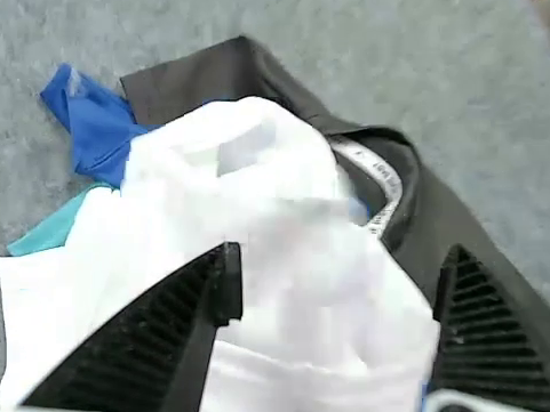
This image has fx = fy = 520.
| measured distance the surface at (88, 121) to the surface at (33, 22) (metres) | 0.08 |
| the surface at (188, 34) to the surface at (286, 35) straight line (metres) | 0.06 |
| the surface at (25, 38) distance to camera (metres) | 0.30 |
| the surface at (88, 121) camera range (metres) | 0.28 |
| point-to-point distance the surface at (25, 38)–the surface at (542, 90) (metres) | 0.34 |
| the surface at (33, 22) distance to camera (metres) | 0.30 |
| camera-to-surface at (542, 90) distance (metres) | 0.36 |
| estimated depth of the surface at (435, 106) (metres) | 0.35 |
